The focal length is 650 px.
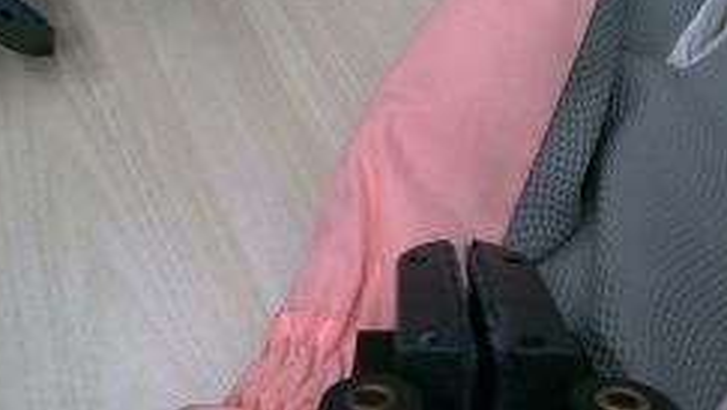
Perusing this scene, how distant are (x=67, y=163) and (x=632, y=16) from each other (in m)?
0.159

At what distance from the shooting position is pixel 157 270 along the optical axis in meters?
0.171

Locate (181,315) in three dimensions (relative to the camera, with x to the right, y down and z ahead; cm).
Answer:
(-4.5, 2.8, 16.3)

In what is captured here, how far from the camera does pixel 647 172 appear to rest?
0.107 metres

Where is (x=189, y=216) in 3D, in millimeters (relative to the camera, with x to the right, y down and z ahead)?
(-46, 3, 177)

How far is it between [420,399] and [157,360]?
0.110m

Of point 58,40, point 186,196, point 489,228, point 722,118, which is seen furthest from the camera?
point 58,40

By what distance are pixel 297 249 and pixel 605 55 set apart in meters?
0.086

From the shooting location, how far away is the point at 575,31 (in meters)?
0.120

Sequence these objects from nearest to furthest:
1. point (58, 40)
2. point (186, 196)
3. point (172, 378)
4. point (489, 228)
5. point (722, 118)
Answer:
point (489, 228) → point (722, 118) → point (172, 378) → point (186, 196) → point (58, 40)

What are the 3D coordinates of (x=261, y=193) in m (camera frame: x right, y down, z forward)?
(-0.027, -0.003, 0.176)

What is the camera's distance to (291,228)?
169 millimetres

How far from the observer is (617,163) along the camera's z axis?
0.362 ft

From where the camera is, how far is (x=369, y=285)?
0.114m

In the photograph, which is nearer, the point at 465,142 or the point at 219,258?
the point at 465,142

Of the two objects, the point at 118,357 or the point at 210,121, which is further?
the point at 210,121

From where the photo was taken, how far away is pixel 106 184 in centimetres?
18.8

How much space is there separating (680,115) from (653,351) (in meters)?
0.059

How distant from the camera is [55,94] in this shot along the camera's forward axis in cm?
20.9

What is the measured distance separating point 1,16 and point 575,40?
16.7 centimetres

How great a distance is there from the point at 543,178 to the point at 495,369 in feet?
0.157

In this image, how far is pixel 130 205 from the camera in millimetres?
183

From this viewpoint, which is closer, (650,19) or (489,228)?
(489,228)
